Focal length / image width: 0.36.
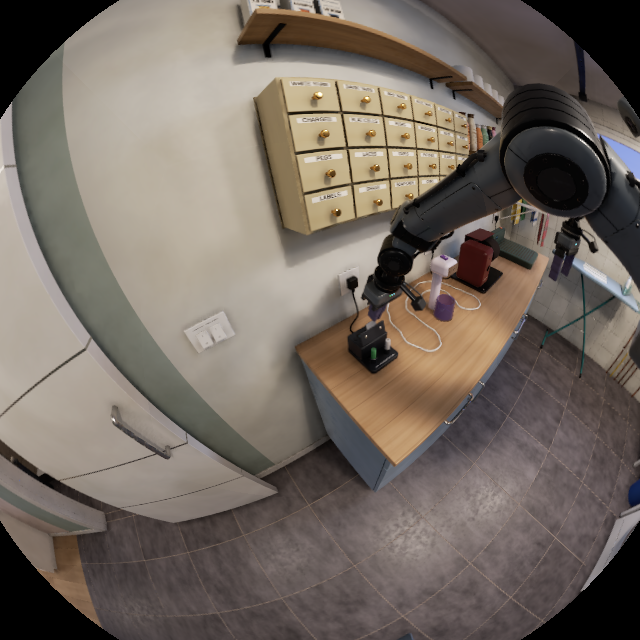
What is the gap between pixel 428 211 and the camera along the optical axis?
10.09 inches

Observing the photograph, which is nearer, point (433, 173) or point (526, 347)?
point (433, 173)

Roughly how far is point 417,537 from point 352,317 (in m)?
1.256

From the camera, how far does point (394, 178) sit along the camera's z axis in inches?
19.42

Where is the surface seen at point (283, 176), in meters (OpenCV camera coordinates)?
(-0.078, -0.306, 0.415)

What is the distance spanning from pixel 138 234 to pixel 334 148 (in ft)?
1.508

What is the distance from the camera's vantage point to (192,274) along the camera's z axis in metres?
0.481

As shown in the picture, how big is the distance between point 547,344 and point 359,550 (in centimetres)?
237.5

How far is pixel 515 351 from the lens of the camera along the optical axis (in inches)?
59.58

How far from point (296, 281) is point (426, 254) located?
64.2 centimetres

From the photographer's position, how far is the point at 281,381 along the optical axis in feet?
2.731

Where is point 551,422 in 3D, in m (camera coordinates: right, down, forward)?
(1.736, 0.768, 0.938)

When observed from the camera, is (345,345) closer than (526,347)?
Yes

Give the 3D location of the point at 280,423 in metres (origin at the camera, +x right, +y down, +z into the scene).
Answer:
(-0.183, 0.480, 0.972)

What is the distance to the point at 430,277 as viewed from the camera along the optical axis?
3.209 feet

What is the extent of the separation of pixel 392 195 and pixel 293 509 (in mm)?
1545

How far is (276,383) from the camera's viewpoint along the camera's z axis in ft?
2.701

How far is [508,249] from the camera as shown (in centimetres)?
103.6

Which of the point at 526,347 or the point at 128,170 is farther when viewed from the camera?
the point at 526,347

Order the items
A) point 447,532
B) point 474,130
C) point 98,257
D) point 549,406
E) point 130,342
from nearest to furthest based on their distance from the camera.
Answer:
point 98,257 < point 130,342 < point 474,130 < point 447,532 < point 549,406

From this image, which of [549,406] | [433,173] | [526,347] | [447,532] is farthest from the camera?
[526,347]

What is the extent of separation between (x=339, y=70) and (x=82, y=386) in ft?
3.344

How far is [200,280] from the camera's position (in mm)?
500
